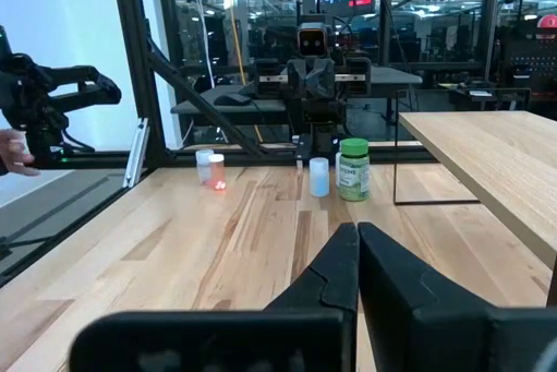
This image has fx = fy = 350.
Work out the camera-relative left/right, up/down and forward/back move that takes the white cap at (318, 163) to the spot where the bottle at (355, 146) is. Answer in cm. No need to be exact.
right 6; up 2; back 4
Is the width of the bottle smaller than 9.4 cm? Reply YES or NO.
YES.
